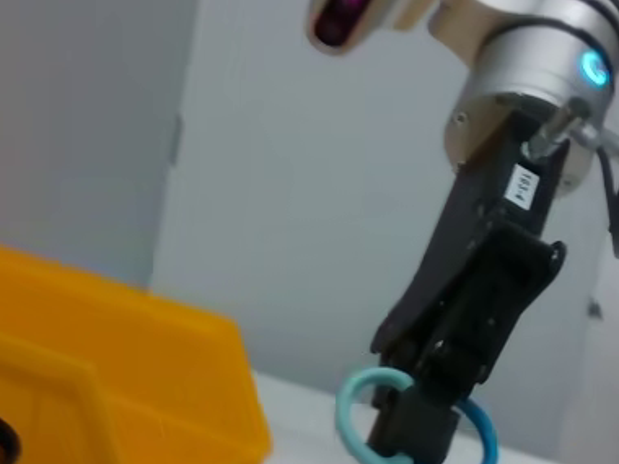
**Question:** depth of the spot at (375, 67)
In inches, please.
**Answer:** About 34.8 inches.

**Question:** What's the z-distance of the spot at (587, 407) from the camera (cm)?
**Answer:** Somewhere near 258.0 centimetres.

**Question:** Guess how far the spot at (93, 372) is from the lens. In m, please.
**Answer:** Roughly 0.392 metres from the viewpoint.

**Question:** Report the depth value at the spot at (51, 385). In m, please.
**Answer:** The depth is 0.400 metres.

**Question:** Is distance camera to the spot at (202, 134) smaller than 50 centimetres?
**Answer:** no

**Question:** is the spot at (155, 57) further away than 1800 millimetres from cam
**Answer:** no

